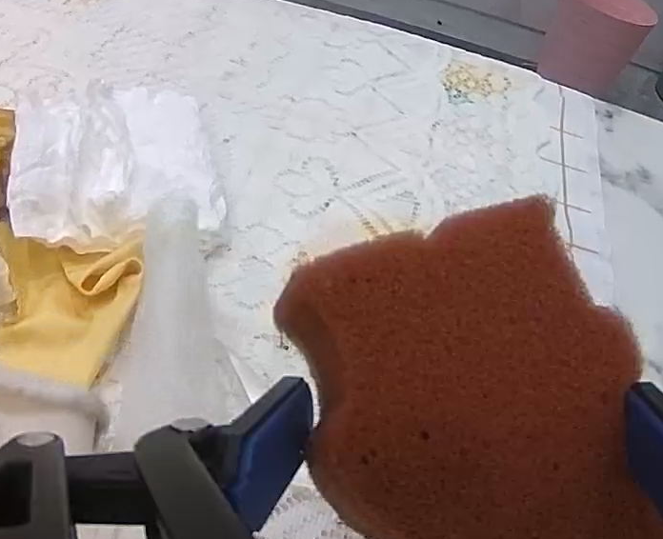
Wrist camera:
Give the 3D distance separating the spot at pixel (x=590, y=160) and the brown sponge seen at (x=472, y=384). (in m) roughly 0.420 m
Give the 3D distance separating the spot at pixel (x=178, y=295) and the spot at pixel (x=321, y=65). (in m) roughly 0.257 m
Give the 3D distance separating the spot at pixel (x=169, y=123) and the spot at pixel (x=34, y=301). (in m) roughly 0.128 m
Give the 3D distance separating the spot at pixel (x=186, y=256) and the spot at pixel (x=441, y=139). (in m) roughly 0.214 m
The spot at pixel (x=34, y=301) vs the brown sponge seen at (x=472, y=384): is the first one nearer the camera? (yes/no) no
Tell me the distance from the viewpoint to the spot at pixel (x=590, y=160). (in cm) roughly 48.6 cm
